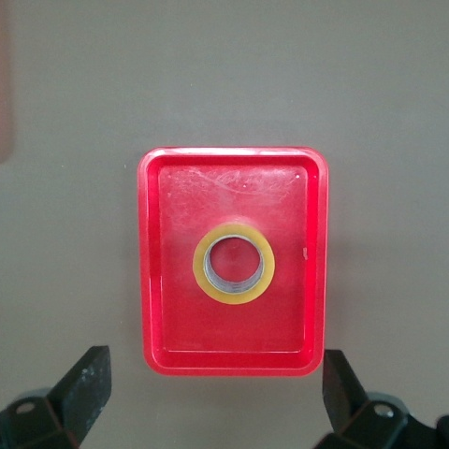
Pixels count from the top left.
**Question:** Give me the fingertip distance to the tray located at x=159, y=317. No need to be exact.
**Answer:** The gap from the gripper tips to the tray located at x=159, y=317 is around 16 in.

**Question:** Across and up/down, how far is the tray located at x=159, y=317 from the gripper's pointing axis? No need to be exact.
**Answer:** To center the tray located at x=159, y=317 on the tool axis, the gripper moves 4 in to the left and 5 in down.

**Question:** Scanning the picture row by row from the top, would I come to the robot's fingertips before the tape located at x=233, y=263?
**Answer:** No.

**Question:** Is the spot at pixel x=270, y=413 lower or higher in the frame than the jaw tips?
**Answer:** The spot at pixel x=270, y=413 is lower in the frame.

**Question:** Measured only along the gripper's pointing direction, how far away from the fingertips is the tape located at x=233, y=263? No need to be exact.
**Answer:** Measured along the approach axis, the fingertips are short of the tape located at x=233, y=263 by 15 in.

